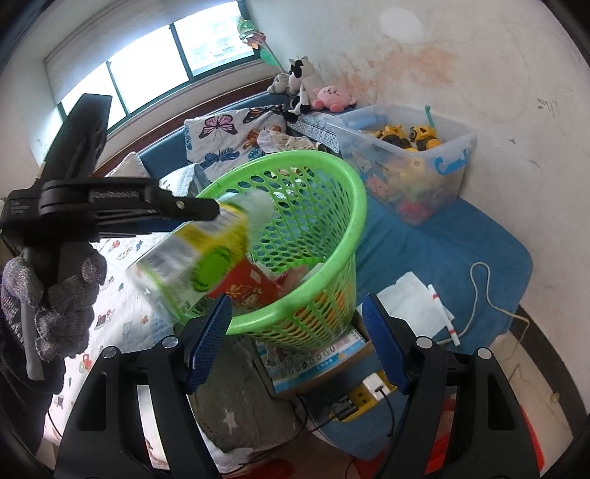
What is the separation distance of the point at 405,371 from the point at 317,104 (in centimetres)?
118.9

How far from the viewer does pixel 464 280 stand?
1.404ft

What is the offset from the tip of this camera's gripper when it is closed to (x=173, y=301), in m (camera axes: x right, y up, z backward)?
(-0.090, -0.009, -0.013)

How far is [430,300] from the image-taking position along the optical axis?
16.99 inches

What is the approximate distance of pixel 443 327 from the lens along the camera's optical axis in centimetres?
37.9

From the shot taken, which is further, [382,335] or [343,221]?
[343,221]

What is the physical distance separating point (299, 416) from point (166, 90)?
2380 millimetres

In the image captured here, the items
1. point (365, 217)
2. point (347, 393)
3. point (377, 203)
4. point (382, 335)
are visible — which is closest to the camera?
point (382, 335)

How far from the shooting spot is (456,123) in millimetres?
496

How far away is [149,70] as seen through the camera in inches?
51.14

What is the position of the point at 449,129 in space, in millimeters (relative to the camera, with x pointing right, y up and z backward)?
(472, 334, -528)

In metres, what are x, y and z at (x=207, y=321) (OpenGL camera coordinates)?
(-0.039, -0.037, -0.089)

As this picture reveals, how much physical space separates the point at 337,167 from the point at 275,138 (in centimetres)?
94.6

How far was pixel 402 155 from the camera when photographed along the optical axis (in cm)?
44.8

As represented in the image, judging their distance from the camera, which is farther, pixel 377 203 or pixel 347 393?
pixel 377 203

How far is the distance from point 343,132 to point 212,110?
114.4 centimetres

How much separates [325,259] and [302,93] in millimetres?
1003

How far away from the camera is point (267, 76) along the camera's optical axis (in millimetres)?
1642

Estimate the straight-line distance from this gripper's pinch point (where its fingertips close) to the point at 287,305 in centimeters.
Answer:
3.2

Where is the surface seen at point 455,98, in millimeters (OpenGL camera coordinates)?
(480, 421, -459)

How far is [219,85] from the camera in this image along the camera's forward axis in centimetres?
155.1

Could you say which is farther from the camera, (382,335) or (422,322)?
(422,322)

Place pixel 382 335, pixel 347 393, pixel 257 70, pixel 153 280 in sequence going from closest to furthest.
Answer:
pixel 382 335, pixel 153 280, pixel 347 393, pixel 257 70

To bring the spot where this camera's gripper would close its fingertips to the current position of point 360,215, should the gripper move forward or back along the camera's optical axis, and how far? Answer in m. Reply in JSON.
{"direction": "forward", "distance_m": 0.062}

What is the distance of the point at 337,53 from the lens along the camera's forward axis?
82.3 cm

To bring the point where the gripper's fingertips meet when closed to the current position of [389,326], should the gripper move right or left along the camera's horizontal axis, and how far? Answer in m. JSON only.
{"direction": "right", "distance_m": 0.037}

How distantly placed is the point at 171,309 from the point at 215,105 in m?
1.63
